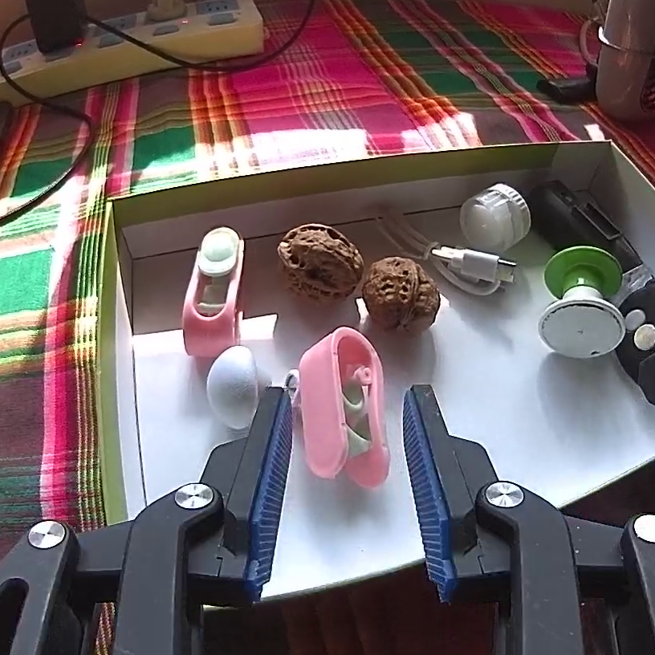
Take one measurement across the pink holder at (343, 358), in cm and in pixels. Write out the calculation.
Actual size ≈ 4.5 cm
Edge pixels: (336, 330), (348, 475)
Size in pixels = √((348 − 336)² + (475 − 330)²) = 145 px
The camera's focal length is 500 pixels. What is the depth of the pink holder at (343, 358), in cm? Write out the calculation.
Depth = focal length × actual size / size in pixels = 500 × 4.5 / 145 = 15.5 cm
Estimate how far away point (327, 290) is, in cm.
17.9
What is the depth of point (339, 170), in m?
0.20
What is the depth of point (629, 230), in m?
0.23
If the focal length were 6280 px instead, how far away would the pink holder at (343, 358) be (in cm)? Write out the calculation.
Depth = focal length × actual size / size in pixels = 6280 × 4.5 / 145 = 194.9 cm
